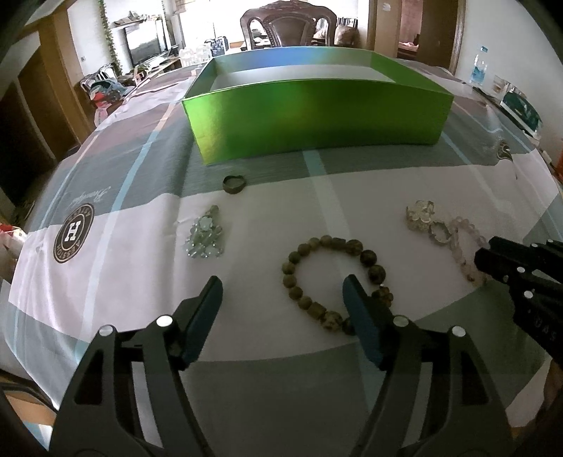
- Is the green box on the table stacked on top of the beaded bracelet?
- No, the bracelet lies on the table in front of the box.
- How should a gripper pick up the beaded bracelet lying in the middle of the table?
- Pinch the beads gently and lift slowly.
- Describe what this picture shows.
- Black gripper fingers reach over a table with a striped cloth, where a beaded bracelet and other small jewelry pieces lie in front of a green box.
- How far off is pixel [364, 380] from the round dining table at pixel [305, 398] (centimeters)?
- 3.4 cm
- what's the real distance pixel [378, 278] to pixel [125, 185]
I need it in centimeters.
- 26.1 cm
